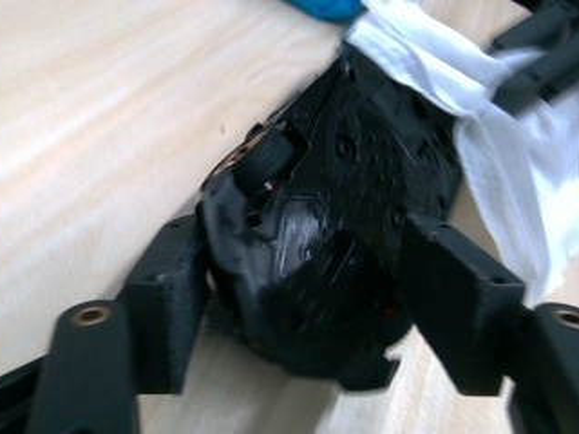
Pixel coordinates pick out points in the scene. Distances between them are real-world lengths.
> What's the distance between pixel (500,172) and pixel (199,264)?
Going straight from pixel (500,172) to pixel (199,264) covers 11 cm.
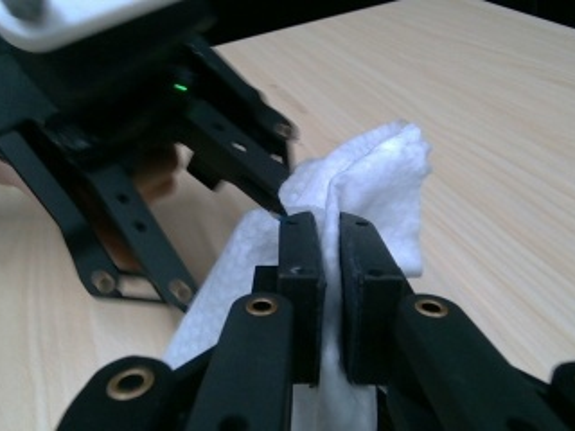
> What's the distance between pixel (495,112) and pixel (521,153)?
Going straight from pixel (495,112) to pixel (521,153) covers 5 cm.
